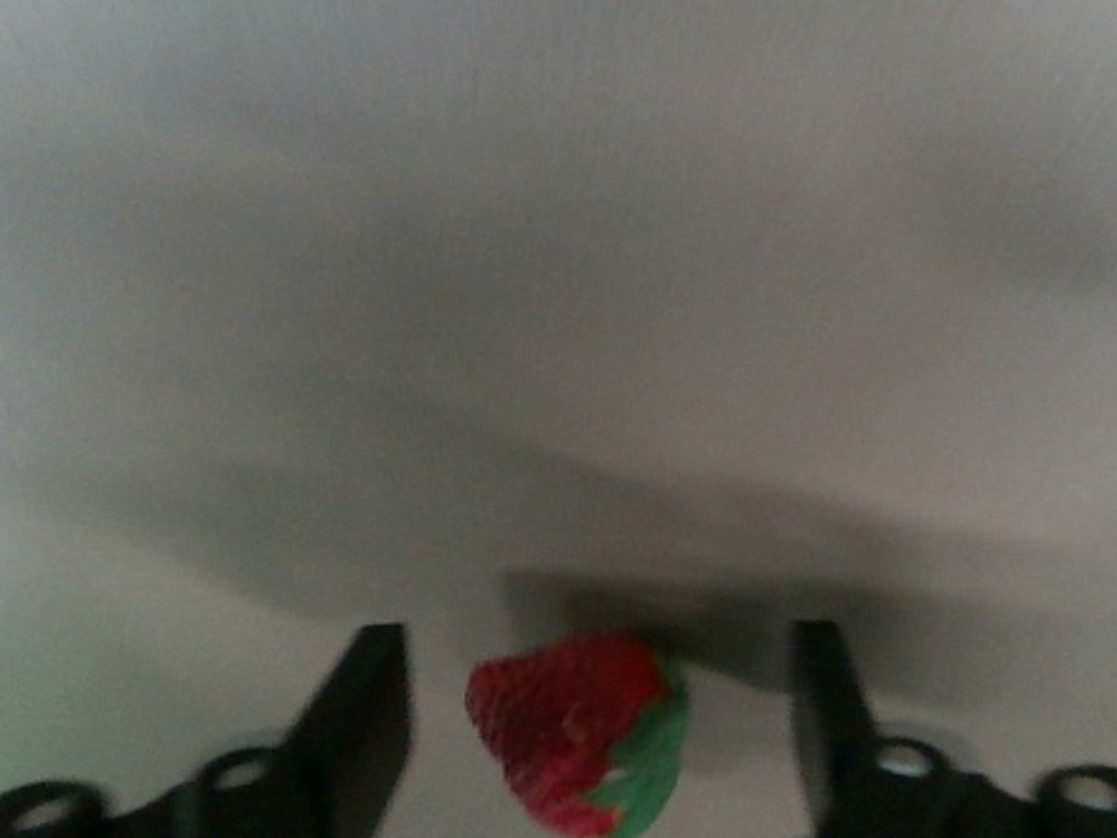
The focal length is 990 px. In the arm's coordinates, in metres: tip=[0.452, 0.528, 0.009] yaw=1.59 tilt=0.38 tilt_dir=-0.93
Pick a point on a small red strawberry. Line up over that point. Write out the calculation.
Small red strawberry: pixel (582, 719)
Going straight down, the gripper lands at: (599, 663)
Offset right in the picture ~ 0.005 m
Offset up in the picture ~ 0.006 m (measured in the arm's xy plane; from this camera angle, the point appears below the landing spot)
Picture right, in the arm's axes = (cos(yaw), sin(yaw)) = (cos(1.59), sin(1.59)) = (-0.019, 1.000)
Picture up, in the arm's axes = (-sin(yaw), cos(yaw)) = (-1.000, -0.019)
Move = offset right * picture right + offset up * picture up = 0.005 * (-0.019, 1.000) + 0.006 * (-1.000, -0.019) = (-0.006, 0.005) m
Target = tip + move = (0.452, 0.528) + (-0.006, 0.005) = (0.446, 0.533) m
Distance to move = sqrt((-0.006)**2 + 0.005**2) = 0.008 m
Already lined up (within 0.02 m)? 0.008 < 0.02, so yes
